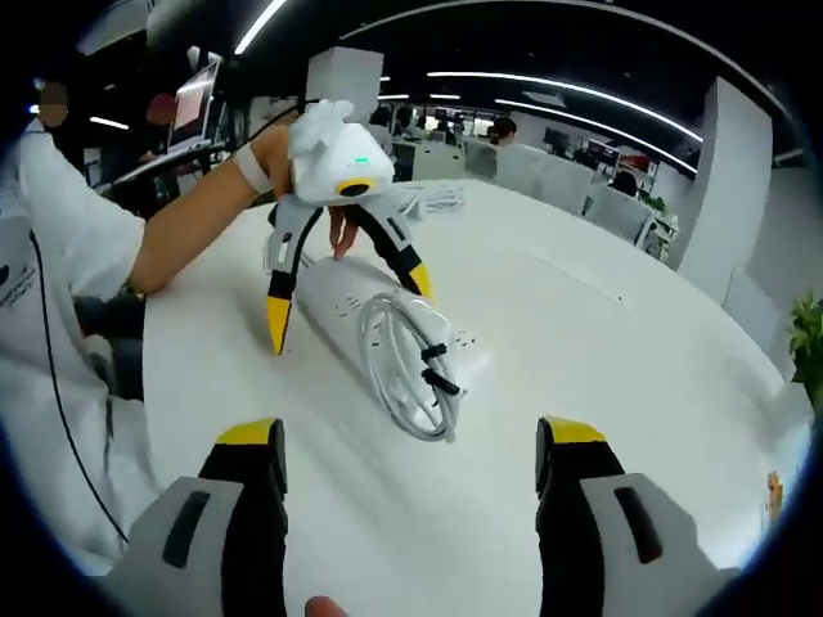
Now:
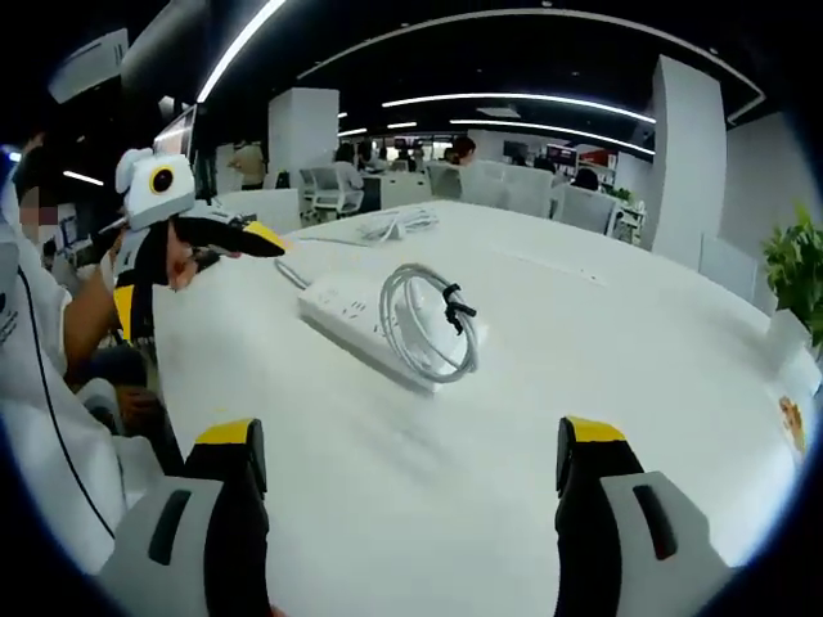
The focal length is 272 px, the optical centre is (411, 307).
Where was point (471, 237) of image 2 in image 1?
[496, 227]
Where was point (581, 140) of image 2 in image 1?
[625, 142]
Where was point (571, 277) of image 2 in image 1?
[595, 293]
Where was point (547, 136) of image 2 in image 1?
[590, 131]
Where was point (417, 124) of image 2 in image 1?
[460, 97]
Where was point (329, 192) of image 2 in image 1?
hidden
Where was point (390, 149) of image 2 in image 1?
[429, 119]
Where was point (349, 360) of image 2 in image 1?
[332, 362]
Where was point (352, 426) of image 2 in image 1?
[320, 442]
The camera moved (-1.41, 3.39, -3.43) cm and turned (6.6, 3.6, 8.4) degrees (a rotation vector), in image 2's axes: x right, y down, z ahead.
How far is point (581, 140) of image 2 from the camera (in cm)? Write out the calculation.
Match in image 1: (625, 142)
Lens distortion: too large to triangulate
Depth by eye ≈ 359.3 cm
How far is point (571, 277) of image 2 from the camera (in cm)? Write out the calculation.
Match in image 1: (595, 293)
Lens distortion: too large to triangulate
Depth by eye ≈ 43.5 cm
